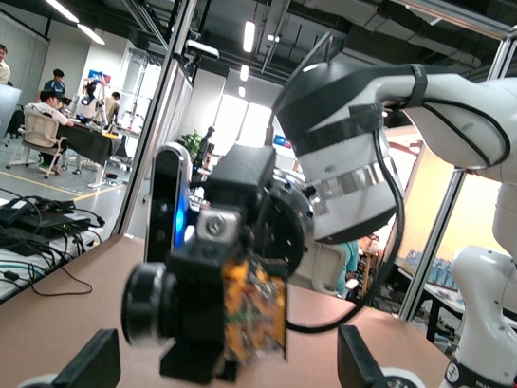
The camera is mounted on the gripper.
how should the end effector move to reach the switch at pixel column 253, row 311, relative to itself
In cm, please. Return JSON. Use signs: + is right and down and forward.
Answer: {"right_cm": 1.0, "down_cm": 0.0, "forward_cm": 2.4}
